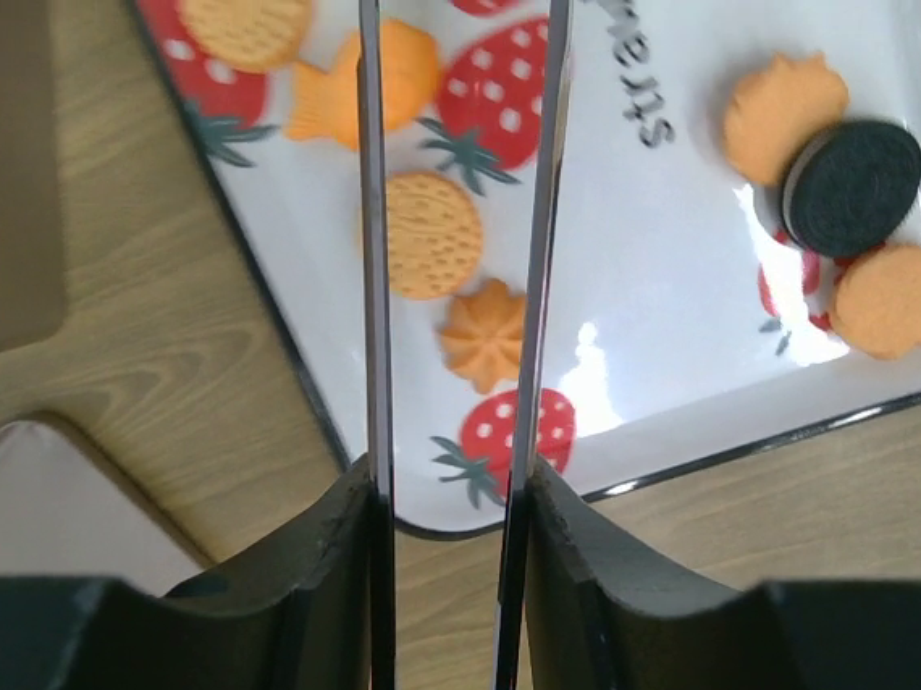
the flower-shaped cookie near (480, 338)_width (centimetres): 3.2
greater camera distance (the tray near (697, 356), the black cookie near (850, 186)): tray
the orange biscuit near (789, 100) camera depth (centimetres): 20.5
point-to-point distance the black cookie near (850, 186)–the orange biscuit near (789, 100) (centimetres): 3.5
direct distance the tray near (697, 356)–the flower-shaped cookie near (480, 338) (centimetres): 8.7
